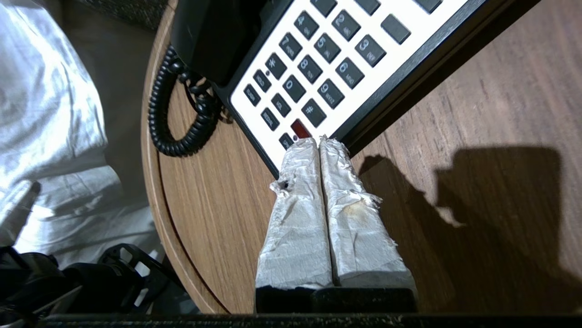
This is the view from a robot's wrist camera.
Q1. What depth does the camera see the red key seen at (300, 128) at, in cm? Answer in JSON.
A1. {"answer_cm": 17.8}

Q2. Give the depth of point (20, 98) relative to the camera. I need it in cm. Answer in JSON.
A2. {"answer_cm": 36.3}

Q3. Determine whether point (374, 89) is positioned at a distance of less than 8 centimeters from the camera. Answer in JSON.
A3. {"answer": false}

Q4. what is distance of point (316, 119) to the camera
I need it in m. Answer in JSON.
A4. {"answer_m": 0.171}

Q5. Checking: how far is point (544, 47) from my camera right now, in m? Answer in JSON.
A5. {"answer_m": 0.150}

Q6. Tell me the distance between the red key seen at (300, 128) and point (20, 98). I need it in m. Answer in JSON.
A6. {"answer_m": 0.396}

